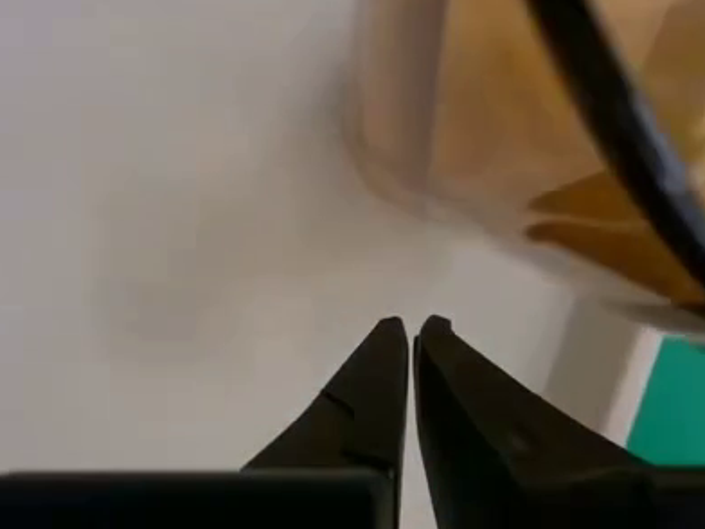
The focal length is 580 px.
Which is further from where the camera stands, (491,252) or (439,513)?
(491,252)

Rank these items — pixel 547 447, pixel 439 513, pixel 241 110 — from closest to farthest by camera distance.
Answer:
pixel 547 447 → pixel 439 513 → pixel 241 110

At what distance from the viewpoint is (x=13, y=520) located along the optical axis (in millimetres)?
36

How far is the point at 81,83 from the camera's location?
6.19 inches

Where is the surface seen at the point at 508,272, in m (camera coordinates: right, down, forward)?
(0.049, 0.002, 0.185)

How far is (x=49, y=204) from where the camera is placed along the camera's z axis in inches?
6.35

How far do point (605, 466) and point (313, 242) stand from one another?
127 mm

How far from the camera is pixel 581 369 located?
193 mm

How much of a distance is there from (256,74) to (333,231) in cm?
5.0

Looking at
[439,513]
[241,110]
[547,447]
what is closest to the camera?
[547,447]

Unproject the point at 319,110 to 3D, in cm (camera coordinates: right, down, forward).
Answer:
(-0.9, -4.4, 16.8)

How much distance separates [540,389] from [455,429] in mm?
130

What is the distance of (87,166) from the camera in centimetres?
16.1

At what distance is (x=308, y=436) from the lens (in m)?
0.064

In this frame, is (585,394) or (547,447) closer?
(547,447)

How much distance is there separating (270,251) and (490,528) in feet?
0.395

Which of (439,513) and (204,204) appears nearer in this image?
(439,513)

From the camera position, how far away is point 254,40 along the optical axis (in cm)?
16.2

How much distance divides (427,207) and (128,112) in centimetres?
8.9

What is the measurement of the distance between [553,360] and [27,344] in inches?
6.32

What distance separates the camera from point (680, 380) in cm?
19.5

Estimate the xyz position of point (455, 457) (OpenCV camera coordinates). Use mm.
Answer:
(13, 25, 76)

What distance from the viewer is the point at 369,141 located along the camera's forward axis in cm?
17.1
